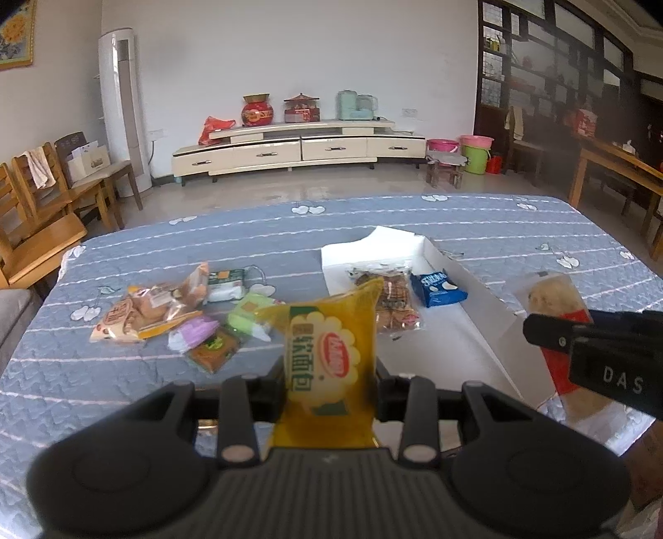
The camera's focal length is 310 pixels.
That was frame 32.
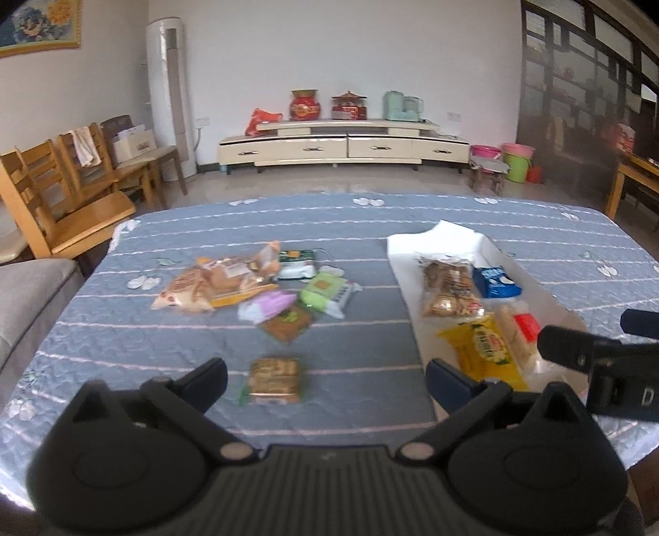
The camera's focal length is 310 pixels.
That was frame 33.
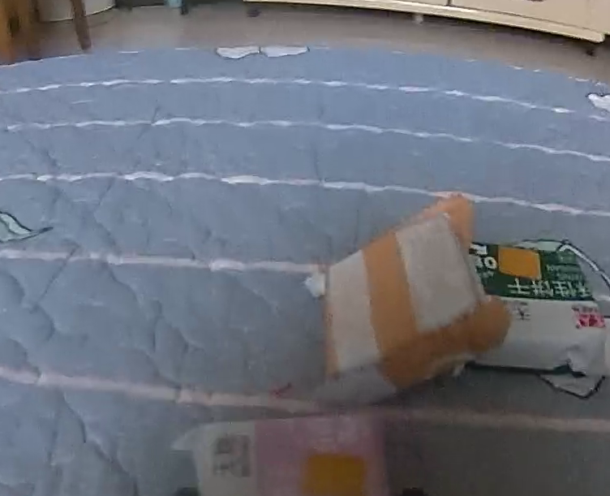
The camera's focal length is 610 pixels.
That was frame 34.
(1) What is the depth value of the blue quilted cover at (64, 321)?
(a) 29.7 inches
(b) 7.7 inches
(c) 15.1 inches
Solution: b
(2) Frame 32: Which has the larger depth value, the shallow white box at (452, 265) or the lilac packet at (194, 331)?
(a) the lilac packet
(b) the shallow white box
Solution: b
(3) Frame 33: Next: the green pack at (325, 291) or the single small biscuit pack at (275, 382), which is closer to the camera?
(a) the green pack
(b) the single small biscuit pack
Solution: b
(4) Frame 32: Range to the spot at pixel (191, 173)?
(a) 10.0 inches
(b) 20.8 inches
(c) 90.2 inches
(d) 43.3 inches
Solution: c
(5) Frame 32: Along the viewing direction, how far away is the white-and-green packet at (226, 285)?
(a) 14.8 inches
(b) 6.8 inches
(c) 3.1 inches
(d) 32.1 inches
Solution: a
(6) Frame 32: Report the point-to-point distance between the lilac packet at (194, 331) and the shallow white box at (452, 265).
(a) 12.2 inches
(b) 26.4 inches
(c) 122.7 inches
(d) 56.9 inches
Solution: a
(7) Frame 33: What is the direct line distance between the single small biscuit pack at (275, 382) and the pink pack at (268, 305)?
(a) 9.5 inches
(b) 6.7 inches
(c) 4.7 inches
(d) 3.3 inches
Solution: d
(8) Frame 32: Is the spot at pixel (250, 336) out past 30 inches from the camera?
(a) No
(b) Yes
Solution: a
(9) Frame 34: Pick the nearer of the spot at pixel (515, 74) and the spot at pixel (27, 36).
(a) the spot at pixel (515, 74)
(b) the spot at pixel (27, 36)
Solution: a
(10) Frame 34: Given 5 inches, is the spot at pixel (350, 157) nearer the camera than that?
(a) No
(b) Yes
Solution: a
